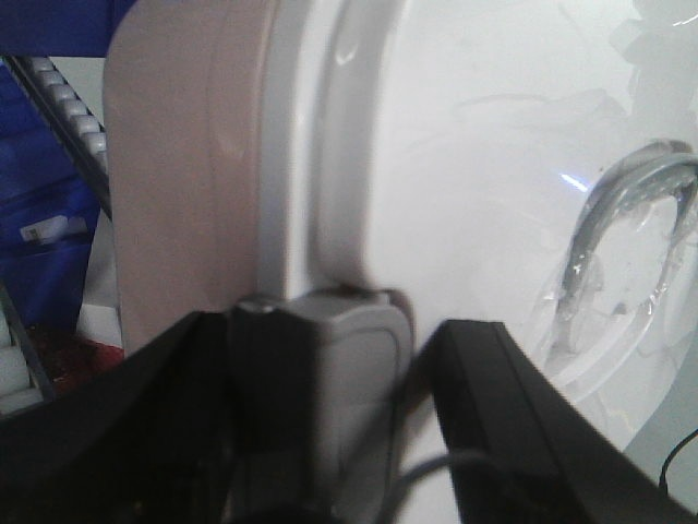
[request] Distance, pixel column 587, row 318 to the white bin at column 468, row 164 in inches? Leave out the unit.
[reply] 3.7
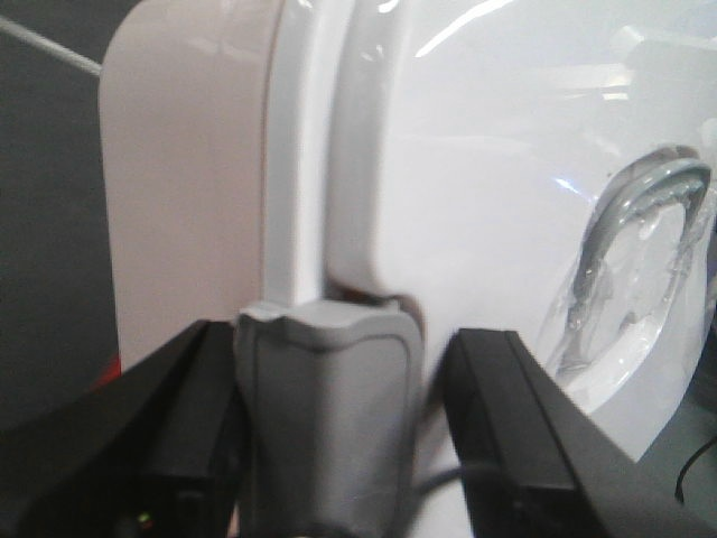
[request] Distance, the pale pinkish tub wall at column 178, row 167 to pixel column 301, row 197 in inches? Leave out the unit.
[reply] 1.2
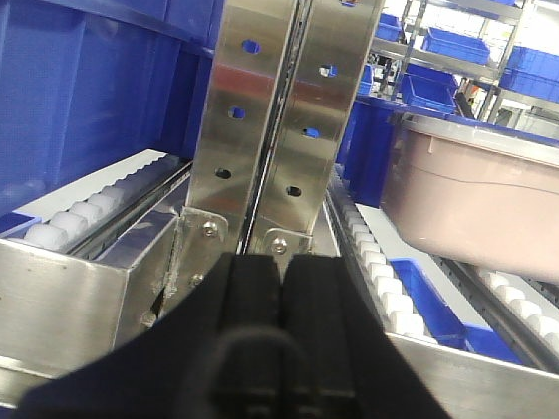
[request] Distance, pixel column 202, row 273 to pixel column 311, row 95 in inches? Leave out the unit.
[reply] 6.6
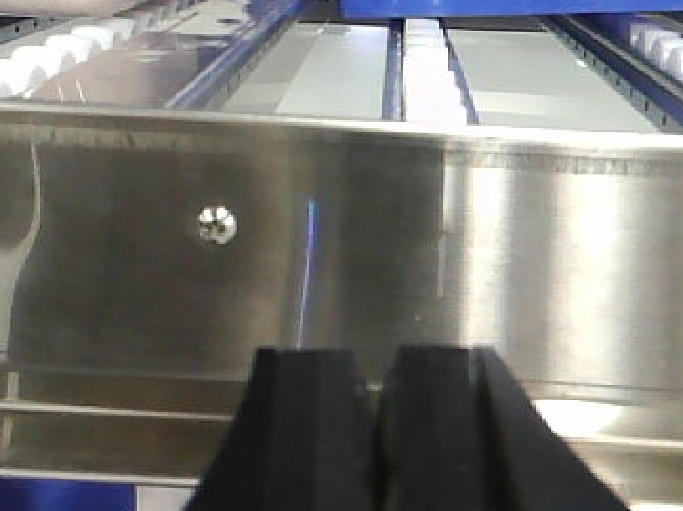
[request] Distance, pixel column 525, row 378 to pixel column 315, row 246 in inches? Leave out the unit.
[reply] 2.3
